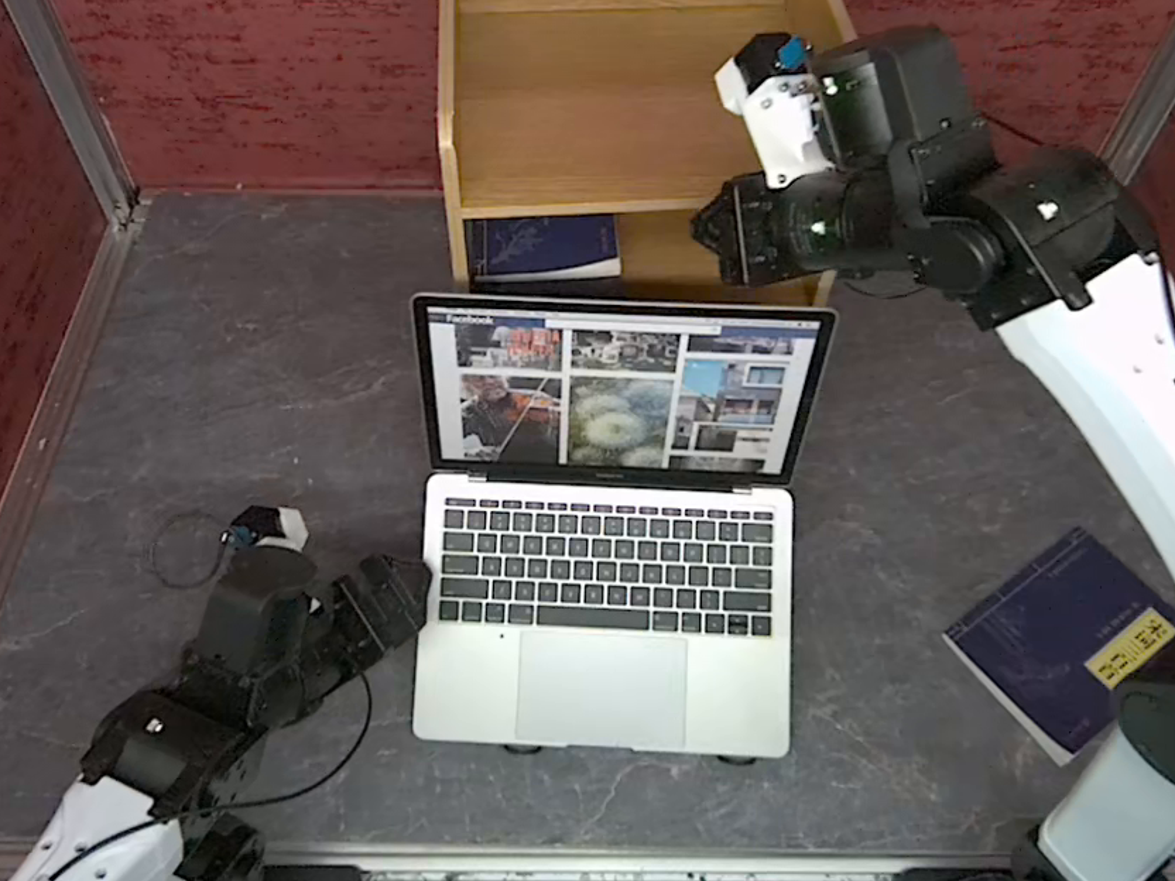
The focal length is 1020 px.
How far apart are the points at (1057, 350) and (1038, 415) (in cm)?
64.4
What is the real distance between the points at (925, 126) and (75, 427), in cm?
88.8
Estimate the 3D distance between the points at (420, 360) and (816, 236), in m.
0.322
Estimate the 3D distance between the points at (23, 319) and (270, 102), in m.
0.349
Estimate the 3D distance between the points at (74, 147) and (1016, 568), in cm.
108.9
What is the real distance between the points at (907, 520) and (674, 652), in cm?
28.1
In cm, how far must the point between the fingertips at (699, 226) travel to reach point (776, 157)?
10.9
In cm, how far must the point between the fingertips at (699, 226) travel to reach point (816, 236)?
13.9
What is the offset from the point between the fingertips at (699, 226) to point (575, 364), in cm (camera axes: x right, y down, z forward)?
-8.5, 9.9, 5.4
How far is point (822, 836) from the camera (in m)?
0.798
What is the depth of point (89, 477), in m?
0.998
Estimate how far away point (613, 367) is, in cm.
76.0
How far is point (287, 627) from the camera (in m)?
0.647
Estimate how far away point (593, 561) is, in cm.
84.8
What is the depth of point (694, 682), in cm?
83.7
